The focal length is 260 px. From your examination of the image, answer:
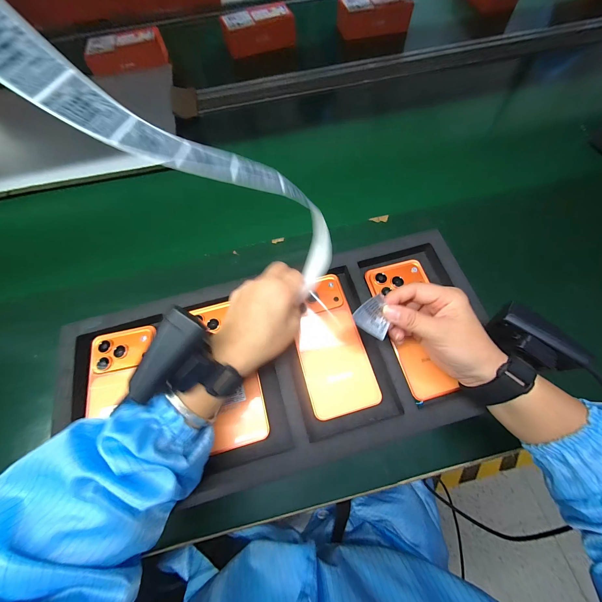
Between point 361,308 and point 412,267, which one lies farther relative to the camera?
point 412,267

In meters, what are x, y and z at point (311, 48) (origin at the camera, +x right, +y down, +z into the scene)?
(0.045, -1.073, 1.094)

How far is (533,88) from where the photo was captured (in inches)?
49.30

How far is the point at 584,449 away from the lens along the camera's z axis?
206mm

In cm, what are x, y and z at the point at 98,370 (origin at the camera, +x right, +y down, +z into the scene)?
(-23.3, 8.0, 29.7)

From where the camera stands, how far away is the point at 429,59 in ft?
2.289

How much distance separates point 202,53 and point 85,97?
37.78 inches

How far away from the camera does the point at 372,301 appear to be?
0.243 metres

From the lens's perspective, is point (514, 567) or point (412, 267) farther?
point (514, 567)

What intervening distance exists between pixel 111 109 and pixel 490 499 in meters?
1.350

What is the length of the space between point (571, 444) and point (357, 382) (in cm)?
17.9

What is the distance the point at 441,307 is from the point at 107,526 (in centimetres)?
30.8

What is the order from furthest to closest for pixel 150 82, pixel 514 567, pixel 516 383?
pixel 514 567 → pixel 150 82 → pixel 516 383

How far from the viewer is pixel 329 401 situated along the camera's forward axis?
0.283 meters

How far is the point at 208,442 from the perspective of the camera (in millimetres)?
228

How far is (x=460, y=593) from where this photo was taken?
205 millimetres

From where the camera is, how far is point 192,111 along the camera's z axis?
0.616 meters

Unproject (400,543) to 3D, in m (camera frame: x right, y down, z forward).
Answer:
(0.137, 0.332, 0.352)

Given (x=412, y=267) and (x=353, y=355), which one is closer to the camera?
(x=353, y=355)

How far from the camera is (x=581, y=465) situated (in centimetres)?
20.6

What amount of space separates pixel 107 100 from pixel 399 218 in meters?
0.426

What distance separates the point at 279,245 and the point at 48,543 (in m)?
0.406

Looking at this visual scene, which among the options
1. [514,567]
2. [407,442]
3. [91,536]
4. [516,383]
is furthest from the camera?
[514,567]
